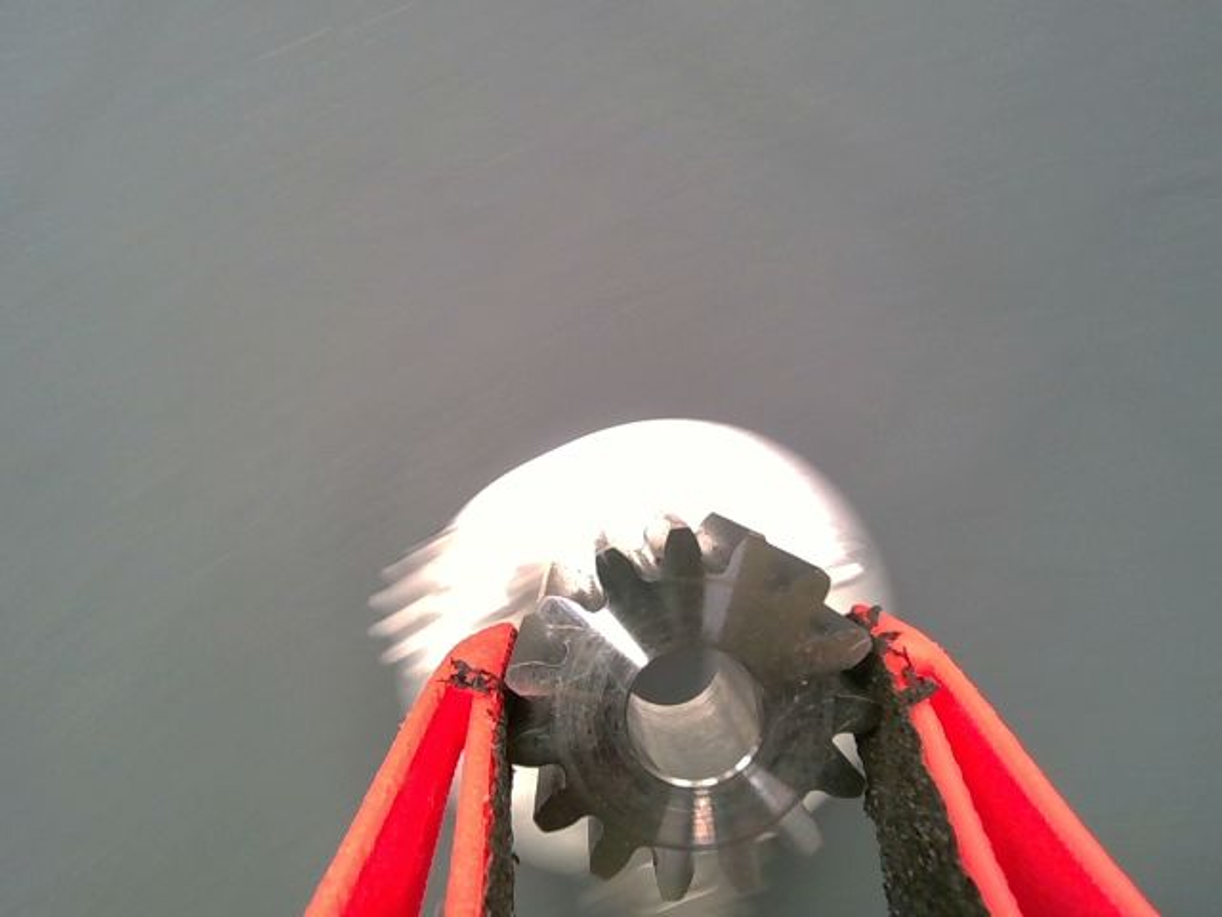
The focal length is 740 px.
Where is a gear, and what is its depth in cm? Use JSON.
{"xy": [707, 705], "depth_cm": 8.4}
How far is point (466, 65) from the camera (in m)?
0.217
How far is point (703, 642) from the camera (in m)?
0.080
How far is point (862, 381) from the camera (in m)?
0.232
